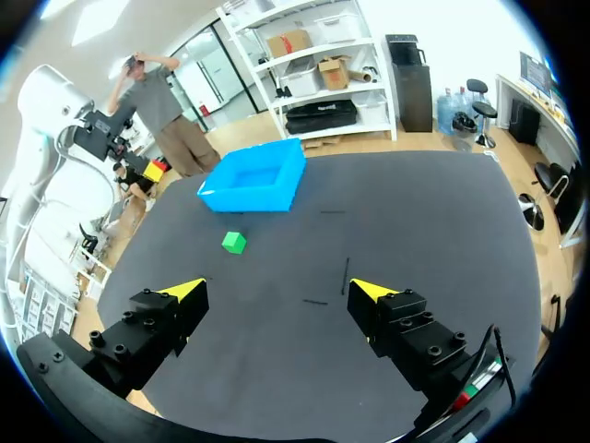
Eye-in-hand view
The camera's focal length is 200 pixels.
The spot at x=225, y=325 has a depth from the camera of 272 mm.
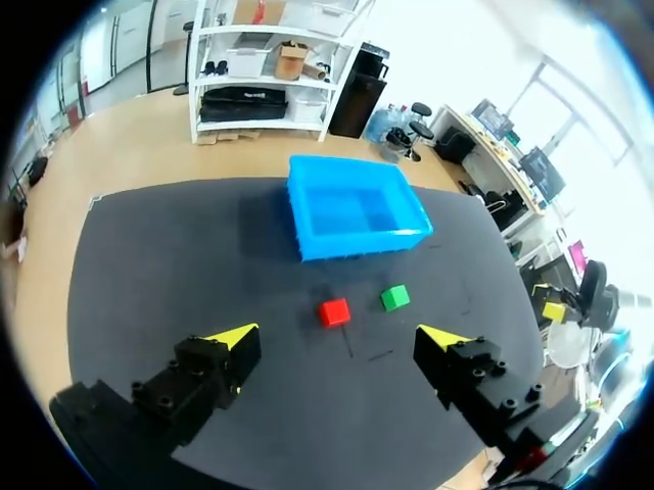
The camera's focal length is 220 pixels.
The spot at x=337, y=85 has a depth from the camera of 1275 mm.
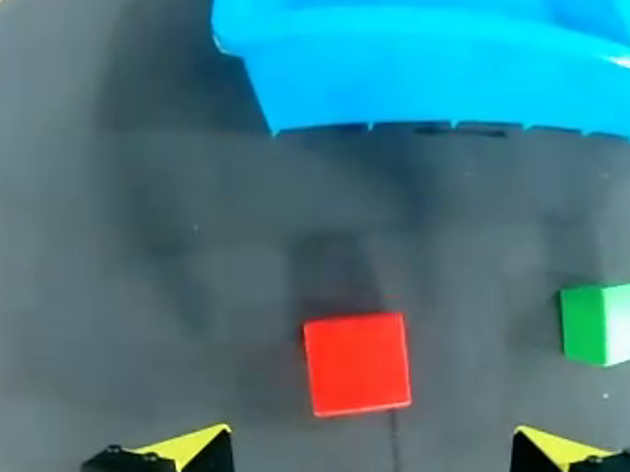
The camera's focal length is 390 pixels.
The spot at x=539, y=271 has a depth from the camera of 137 mm.
